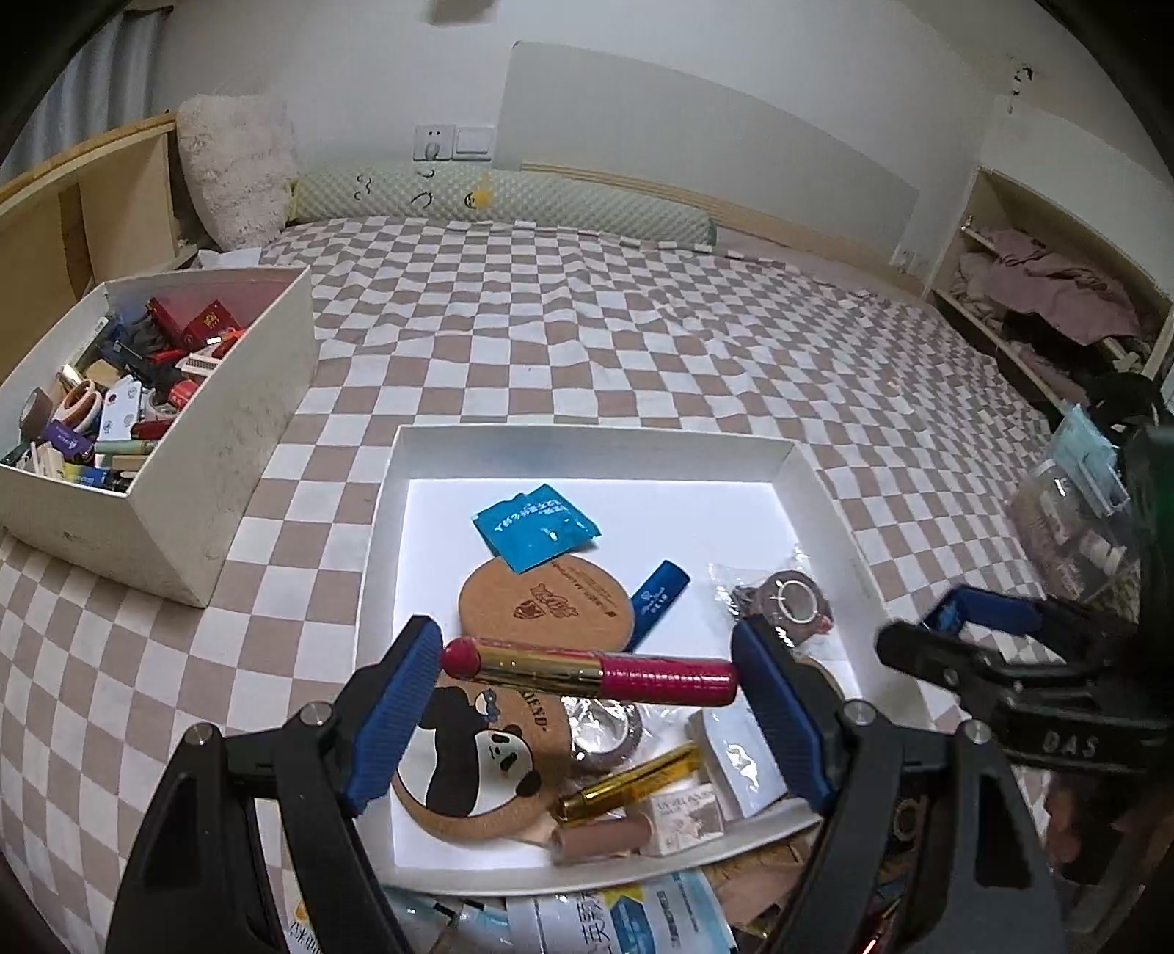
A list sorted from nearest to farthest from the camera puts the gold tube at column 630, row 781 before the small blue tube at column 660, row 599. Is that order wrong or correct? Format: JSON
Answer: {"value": "correct"}
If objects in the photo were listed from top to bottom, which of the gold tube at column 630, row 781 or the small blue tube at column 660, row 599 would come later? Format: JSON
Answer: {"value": "the gold tube"}
